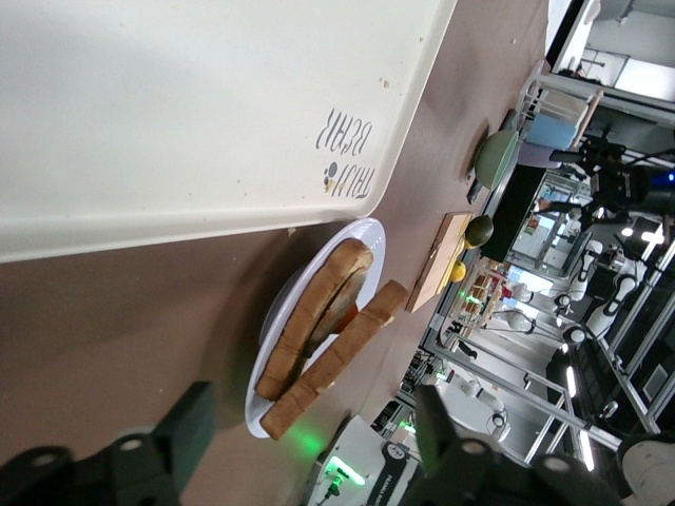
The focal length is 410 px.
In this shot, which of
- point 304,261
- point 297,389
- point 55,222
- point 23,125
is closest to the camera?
point 23,125

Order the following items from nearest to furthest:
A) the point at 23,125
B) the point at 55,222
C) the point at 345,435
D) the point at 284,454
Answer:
the point at 23,125 → the point at 55,222 → the point at 284,454 → the point at 345,435

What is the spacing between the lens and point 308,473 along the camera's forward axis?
2.490 ft

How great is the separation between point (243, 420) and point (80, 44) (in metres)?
0.334

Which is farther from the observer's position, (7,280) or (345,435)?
(345,435)

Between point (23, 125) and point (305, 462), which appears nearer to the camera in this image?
point (23, 125)

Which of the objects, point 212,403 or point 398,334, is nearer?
point 212,403

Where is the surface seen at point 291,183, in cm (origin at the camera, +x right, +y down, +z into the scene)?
(-3.4, -5.1, 28.2)

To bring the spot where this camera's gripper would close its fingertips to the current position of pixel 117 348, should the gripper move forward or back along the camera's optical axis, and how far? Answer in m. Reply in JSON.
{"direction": "forward", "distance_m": 0.043}

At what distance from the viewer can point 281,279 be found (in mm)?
332

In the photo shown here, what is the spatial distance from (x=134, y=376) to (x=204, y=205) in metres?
0.104

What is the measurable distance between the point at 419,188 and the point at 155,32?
465 millimetres

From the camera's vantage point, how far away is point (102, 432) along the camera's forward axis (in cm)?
22.3

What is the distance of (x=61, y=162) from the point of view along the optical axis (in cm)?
14.4

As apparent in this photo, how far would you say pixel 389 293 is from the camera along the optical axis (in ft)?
0.971

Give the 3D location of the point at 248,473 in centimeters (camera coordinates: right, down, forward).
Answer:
(-10.5, 24.4, 45.9)

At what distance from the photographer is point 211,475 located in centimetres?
37.3

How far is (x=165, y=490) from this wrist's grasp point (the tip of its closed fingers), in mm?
83

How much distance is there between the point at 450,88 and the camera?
51.4 cm

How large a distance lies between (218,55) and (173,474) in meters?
0.168

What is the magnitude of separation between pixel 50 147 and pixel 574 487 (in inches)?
7.24

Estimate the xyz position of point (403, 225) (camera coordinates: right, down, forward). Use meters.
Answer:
(0.090, -0.047, 0.590)

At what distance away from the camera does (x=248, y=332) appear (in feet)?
1.050

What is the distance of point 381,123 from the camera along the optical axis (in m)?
0.367

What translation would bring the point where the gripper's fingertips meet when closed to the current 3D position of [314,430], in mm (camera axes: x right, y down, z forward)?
(-31, 213, 485)

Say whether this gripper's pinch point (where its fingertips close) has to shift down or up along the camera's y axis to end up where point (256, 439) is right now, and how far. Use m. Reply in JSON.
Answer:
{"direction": "down", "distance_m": 0.133}

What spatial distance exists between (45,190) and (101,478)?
10.0 cm
